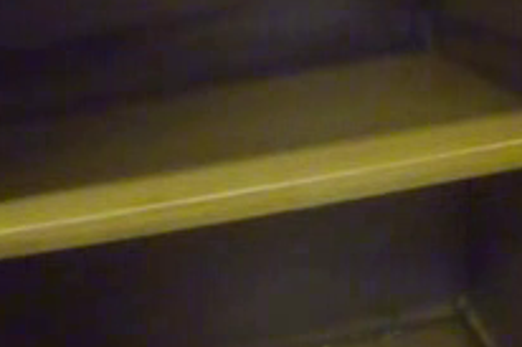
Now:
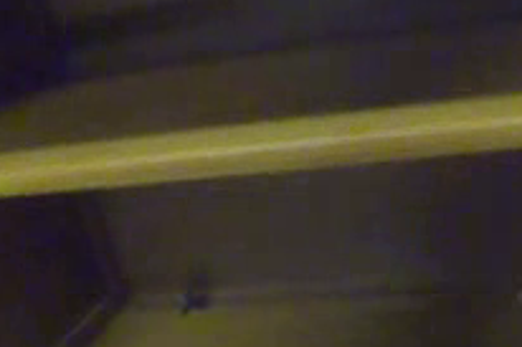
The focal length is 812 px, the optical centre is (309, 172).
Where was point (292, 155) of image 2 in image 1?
[88, 224]
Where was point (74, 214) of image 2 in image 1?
out of view
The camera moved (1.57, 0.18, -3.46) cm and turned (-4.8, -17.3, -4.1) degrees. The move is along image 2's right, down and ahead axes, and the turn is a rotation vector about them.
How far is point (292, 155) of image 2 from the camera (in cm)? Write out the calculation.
Same point in image 1: (88, 224)
Lens distortion: too large to triangulate
Depth by eye ≈ 34.6 cm
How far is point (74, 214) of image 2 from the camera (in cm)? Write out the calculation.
Same point in image 1: out of view, so can't triangulate
Depth by eye ≈ 78.4 cm
